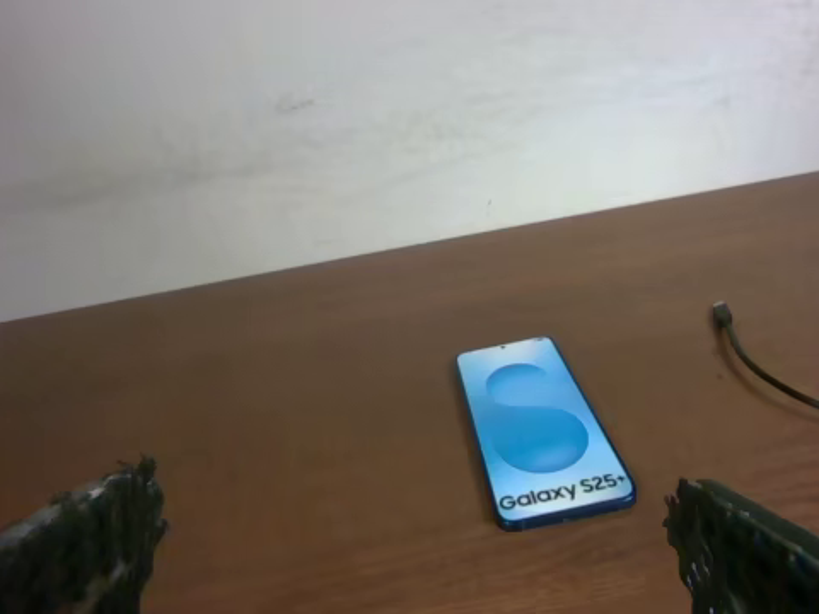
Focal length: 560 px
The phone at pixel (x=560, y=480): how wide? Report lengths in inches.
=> I'd estimate 2.9 in.
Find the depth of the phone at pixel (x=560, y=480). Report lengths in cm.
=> 30.5 cm.
